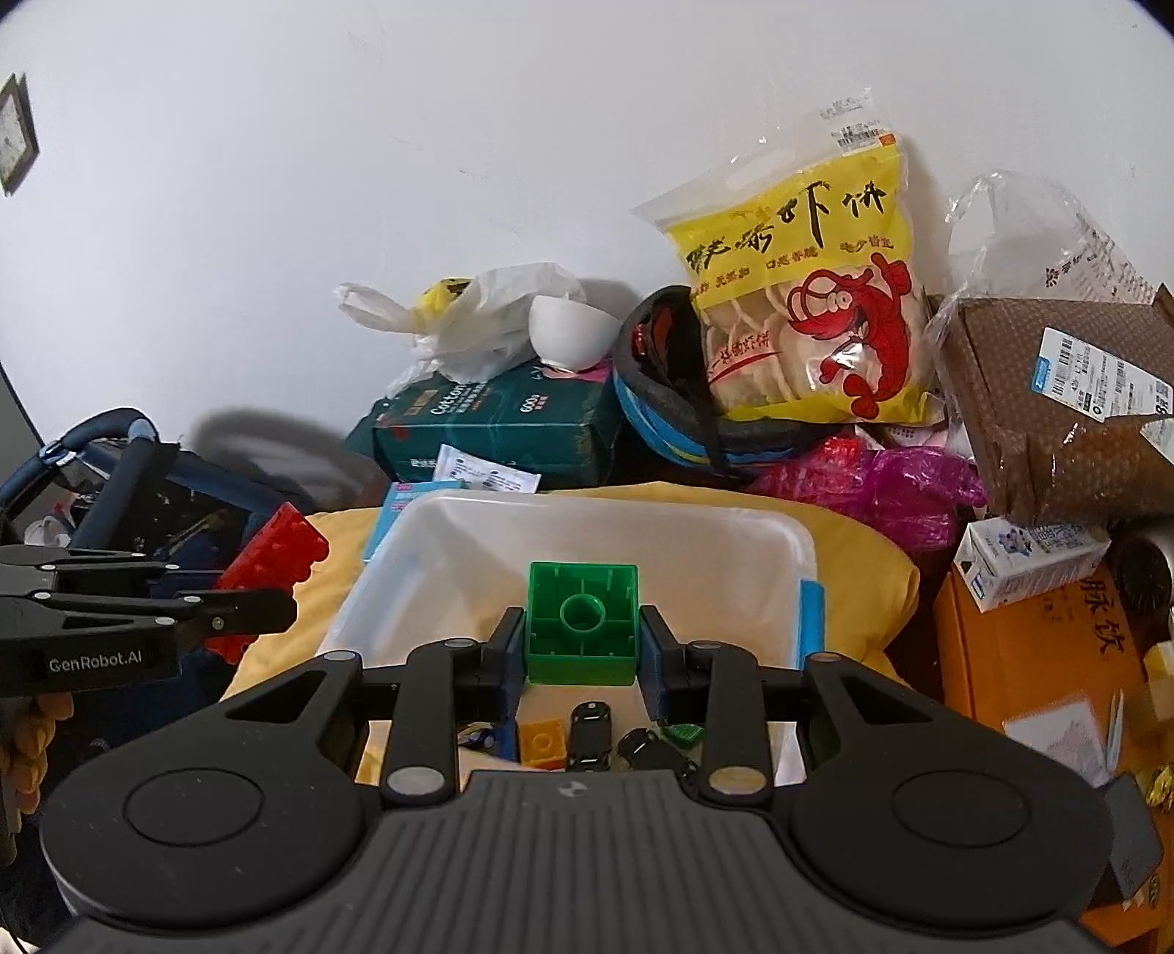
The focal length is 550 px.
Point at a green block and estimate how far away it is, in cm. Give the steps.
Position in the image: (582, 624)
Edge pixels: (580, 686), (582, 563)
Size in pixels = √((582 - 580)² + (686 - 563)²) = 123 px
Physical size ≈ 3.0 cm
Depth = focal length × physical size / size in pixels = 550 × 3.0 / 123 = 13.4 cm
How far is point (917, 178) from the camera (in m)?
0.391
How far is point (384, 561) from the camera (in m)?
0.345
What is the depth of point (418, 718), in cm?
7.0
